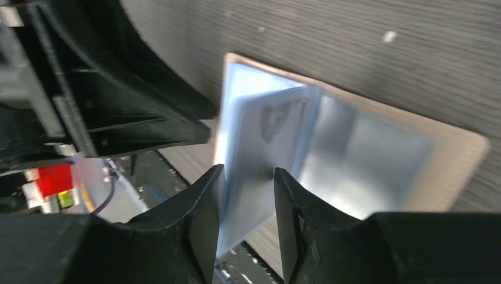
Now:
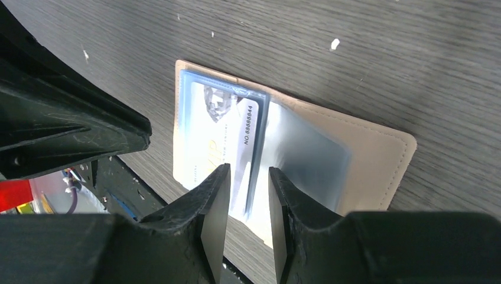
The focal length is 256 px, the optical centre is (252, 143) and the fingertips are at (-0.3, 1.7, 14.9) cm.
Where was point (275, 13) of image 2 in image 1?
[327, 7]
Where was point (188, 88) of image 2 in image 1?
[235, 81]
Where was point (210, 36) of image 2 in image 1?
[258, 31]
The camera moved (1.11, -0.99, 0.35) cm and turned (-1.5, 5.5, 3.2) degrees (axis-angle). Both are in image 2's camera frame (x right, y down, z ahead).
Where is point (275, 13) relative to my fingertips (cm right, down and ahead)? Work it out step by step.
In image 1: (327, 7)
Lens distortion: small
With the camera's turn undone = (327, 7) rotated by (1.5, -5.5, -3.2) degrees = (294, -2)
Parallax in x = 294 - 275 = 19 px
Pixels from centre = 294 - 252 = 42 px
Depth = (focal length × move right - pixels from centre × move ahead) / parallax = (256 × 1.11 - 42 × 0.35) / 19 = (284.16 - 14.7) / 19 = 269.46 / 19 = 14.2 cm
Right of the camera = (x - centre x) × depth / focal length = (275 - 252) × 14.2 / 256 = 1.3 cm
Down from the camera = (y - centre y) × depth / focal length = (13 - 143) × 14.2 / 256 = -7.2 cm
From the fingertips = (right, down, depth) - fingertips = (1.3, -7.2, 14.2) - (-0.3, 1.7, 14.9) = (1.6, -8.9, -0.7) cm
Would the fingertips close on that exact spot? no
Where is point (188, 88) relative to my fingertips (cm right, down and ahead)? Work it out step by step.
In image 1: (235, 81)
Lens distortion: small
With the camera's turn undone = (235, 81) rotated by (1.5, -5.5, -3.2) degrees = (206, 75)
Parallax in x = 206 - 188 = 18 px
Pixels from centre = 206 - 252 = -46 px
Depth = (focal length × move right - pixels from centre × move ahead) / parallax = (256 × 1.11 - (-46) × 0.35) / 18 = (284.16 - (-16.1)) / 18 = 300.26 / 18 = 16.7 cm
Right of the camera = (x - centre x) × depth / focal length = (188 - 252) × 16.7 / 256 = -4.2 cm
Down from the camera = (y - centre y) × depth / focal length = (88 - 143) × 16.7 / 256 = -3.6 cm
From the fingertips = (right, down, depth) - fingertips = (-4.2, -3.6, 16.7) - (-0.3, 1.7, 14.9) = (-3.9, -5.3, 1.8) cm
Would the fingertips close on that exact spot? no
